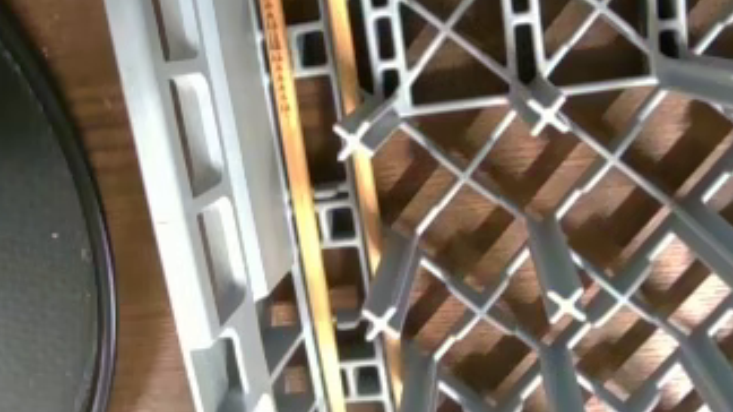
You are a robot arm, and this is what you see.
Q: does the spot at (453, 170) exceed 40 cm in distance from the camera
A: No
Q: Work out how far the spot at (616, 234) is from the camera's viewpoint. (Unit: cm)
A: Approx. 28.9 cm
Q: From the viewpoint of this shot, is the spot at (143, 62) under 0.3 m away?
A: Yes
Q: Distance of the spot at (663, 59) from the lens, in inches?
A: Approx. 9.9 in
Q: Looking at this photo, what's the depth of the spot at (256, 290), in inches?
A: Approx. 10.0 in
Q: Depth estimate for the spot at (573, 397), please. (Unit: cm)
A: Approx. 25.5 cm
